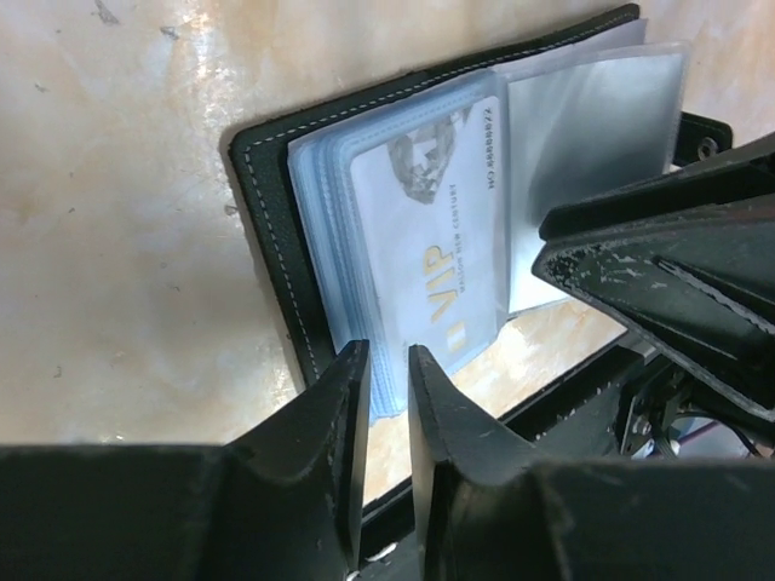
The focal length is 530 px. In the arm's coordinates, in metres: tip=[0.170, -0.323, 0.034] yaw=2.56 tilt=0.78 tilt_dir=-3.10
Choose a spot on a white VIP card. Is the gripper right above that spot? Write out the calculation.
White VIP card: at (445, 230)
Where the gripper would land: (343, 330)
Error right in the image ≈ 0.028 m
Error up in the image ≈ 0.030 m
Image right, in the arm's axes = (cos(yaw), sin(yaw)) = (cos(2.56), sin(2.56)) = (-0.836, 0.549)
Image up, in the arm's axes = (-sin(yaw), cos(yaw)) = (-0.549, -0.836)
Move = error right × image right + error up × image up = 0.028 × (-0.836, 0.549) + 0.030 × (-0.549, -0.836) = (-0.040, -0.010) m
Goal = tip + move = (0.170, -0.323) + (-0.040, -0.010) = (0.130, -0.333) m
Distance to move = √((-0.040)² + (-0.010)²) = 0.041 m
Lined up (within 0.02 m)? 0.041 ≥ 0.02, so no
